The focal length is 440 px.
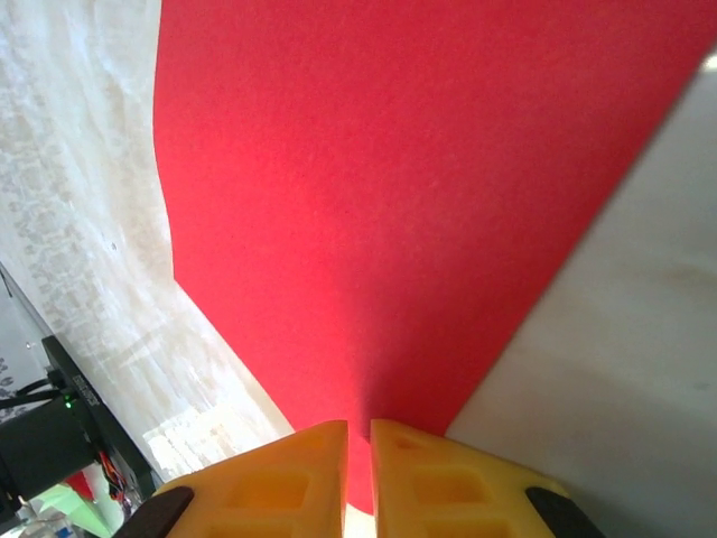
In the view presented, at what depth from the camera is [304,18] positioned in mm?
68

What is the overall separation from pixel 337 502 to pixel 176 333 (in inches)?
4.40

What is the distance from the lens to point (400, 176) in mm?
66

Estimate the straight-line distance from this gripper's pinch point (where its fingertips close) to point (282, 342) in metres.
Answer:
0.030

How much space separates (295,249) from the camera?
0.091 metres

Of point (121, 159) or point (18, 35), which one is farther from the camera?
point (18, 35)

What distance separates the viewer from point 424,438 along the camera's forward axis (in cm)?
7.9

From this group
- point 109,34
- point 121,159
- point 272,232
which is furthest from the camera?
point 121,159

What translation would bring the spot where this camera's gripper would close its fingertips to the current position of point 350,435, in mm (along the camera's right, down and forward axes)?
(-3, 1, 6)

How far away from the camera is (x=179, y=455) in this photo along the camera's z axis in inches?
8.68

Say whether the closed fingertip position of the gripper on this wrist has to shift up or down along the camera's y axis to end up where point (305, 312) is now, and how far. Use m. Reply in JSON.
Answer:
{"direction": "up", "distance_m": 0.027}

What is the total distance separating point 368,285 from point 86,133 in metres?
0.134

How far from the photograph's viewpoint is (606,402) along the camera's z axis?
0.055 metres

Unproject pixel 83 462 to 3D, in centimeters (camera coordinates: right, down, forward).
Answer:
(-21.8, 14.9, 34.5)

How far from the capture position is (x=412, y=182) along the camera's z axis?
6.5cm

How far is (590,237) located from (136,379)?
238mm

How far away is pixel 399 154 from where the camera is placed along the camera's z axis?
2.56 inches

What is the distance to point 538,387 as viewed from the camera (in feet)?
0.202

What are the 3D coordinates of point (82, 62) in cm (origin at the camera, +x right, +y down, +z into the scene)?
(-8.7, -6.6, 13.6)

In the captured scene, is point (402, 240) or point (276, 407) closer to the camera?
point (402, 240)

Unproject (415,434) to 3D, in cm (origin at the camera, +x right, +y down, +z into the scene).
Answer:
(1.0, 3.0, 8.1)

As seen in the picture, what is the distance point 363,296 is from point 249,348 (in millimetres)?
53

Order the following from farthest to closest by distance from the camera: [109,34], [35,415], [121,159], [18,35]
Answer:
[35,415]
[18,35]
[121,159]
[109,34]

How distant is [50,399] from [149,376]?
0.618 ft

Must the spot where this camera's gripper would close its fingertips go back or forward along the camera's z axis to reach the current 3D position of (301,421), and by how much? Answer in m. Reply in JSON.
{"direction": "forward", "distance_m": 0.021}

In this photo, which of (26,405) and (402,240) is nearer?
(402,240)

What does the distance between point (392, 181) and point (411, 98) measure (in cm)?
1.2
